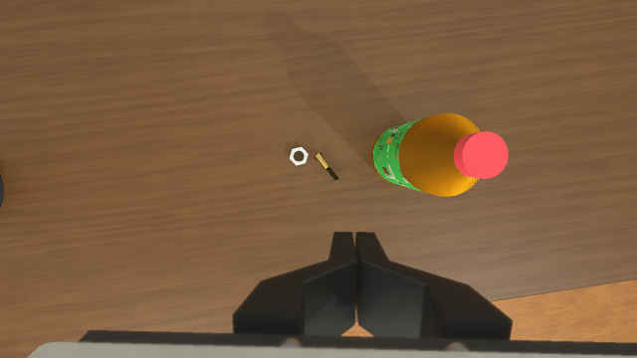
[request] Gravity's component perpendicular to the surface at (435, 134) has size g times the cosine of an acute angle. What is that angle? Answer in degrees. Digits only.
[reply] 63
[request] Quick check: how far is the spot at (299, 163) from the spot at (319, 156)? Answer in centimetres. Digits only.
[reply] 2.5
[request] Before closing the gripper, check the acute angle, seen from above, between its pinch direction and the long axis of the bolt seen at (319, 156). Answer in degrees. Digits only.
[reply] 50
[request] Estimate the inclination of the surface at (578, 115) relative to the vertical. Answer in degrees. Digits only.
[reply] 90
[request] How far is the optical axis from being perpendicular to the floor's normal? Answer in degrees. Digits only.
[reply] 85
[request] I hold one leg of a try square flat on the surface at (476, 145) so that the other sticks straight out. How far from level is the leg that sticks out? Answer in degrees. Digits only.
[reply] 90
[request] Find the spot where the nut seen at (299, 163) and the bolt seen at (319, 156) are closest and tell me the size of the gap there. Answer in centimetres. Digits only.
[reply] 0.8
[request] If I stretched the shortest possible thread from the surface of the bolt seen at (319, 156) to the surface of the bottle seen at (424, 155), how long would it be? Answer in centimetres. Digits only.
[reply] 4.3
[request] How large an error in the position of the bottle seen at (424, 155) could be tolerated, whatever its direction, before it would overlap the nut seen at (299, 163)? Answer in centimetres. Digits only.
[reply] 7.4
